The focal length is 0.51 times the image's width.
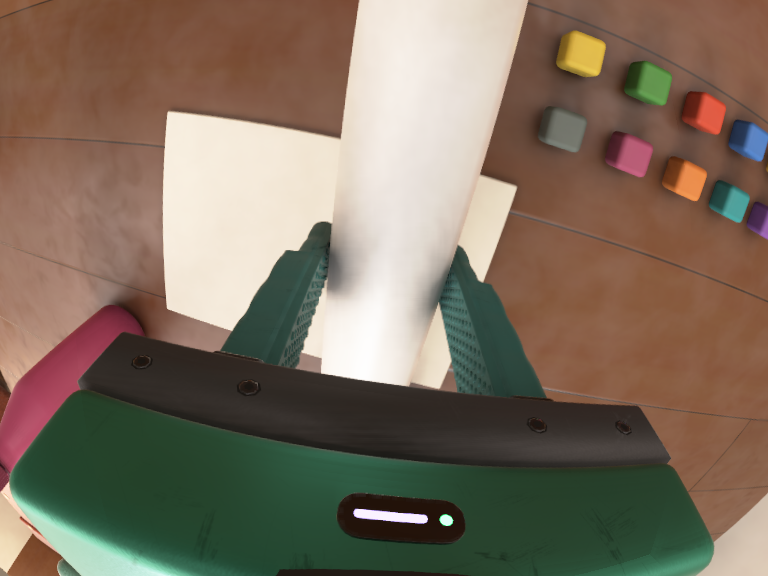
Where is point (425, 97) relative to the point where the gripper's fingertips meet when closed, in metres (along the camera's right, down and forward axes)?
(0.011, -0.038, -0.101)

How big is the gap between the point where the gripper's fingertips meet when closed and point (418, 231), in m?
0.069

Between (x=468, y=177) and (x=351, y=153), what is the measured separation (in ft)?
0.136

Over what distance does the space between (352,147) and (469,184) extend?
4.3cm

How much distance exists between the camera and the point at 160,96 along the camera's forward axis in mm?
243

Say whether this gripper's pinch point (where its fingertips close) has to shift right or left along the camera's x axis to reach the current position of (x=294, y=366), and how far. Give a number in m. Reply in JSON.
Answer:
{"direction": "left", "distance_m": 0.030}

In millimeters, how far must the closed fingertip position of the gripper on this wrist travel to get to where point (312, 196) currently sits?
88

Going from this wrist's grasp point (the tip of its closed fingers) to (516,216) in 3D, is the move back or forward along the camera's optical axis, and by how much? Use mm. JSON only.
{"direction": "forward", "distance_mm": 47}

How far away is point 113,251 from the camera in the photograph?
0.313 metres

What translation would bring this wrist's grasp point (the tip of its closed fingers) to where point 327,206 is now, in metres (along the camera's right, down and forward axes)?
(-0.040, -0.038, 0.059)

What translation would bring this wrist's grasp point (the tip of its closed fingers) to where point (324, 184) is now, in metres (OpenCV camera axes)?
(-0.042, -0.052, 0.052)

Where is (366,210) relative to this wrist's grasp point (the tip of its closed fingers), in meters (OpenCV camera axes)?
(-0.008, -0.009, -0.070)

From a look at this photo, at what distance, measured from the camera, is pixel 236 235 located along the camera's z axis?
285mm

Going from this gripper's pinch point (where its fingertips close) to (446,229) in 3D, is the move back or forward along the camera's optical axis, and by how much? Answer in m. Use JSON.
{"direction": "back", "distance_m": 0.063}

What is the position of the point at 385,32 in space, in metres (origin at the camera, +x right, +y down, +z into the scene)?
(0.000, -0.075, 0.098)

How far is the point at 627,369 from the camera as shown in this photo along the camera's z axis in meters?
0.298

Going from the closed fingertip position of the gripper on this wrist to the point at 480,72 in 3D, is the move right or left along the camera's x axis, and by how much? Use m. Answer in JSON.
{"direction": "right", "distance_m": 0.027}

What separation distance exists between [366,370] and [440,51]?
14.6 cm

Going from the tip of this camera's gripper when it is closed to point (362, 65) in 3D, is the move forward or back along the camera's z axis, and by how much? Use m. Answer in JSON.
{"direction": "back", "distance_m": 0.097}

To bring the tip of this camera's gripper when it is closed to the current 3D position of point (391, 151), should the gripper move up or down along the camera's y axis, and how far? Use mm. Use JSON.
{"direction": "up", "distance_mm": 25}
